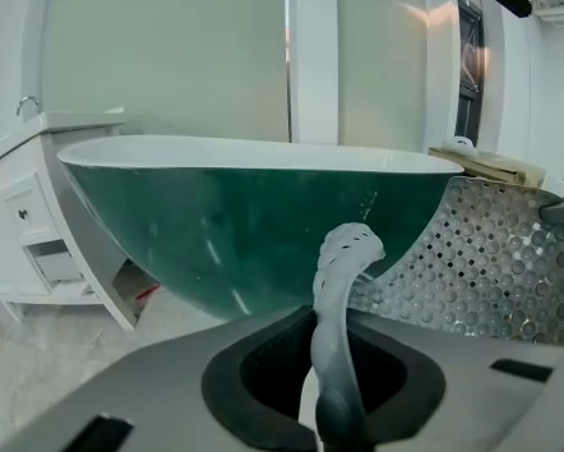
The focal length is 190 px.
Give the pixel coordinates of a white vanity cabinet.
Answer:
[13,238]

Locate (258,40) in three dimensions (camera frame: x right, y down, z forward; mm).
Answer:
(-166, -956, 770)

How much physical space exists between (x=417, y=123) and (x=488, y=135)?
3.283 feet

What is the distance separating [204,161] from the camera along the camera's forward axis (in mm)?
775

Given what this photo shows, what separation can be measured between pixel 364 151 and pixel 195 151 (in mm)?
821

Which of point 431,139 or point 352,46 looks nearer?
point 352,46

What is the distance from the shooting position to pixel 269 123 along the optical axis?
998 mm

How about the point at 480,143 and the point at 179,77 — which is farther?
the point at 480,143

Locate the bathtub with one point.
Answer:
(243, 225)

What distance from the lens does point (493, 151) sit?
110.7cm

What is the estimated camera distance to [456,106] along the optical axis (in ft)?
2.781

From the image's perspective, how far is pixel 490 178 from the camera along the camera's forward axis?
458 mm

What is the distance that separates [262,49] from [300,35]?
0.760ft

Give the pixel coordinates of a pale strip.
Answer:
(337, 296)

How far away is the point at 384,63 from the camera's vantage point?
86.4 centimetres

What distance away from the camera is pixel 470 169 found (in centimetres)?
54.6

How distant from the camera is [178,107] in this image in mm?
886

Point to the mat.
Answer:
(509, 271)

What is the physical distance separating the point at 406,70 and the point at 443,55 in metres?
0.310

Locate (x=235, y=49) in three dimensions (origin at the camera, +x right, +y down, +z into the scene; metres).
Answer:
(-0.280, -0.898, 0.783)

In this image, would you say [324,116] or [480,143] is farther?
[480,143]
